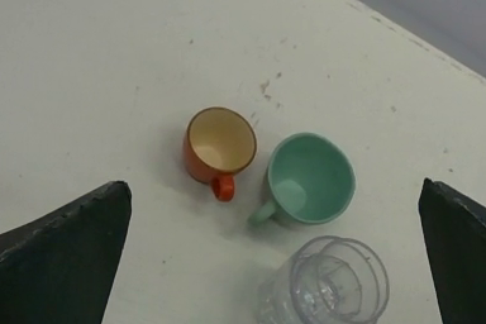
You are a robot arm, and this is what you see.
Query: Tell me if the orange-red mug near column 220, row 138 would slide into a 40mm opening without touching the sides. Answer yes or no.
Result: No
Query: How far is the orange-red mug near column 220, row 138 from where the picture was taken, in millimeters? Answer in a sentence.
Result: Measured from the camera, the orange-red mug near column 220, row 138 is 447mm away.
Query: If you measured straight from the mint-green mug near column 310, row 175 to the orange-red mug near column 220, row 138 with a ruler, what would you get, in millimeters? Answer in a sentence.
Result: The distance separating the mint-green mug near column 310, row 175 and the orange-red mug near column 220, row 138 is roughly 108mm.
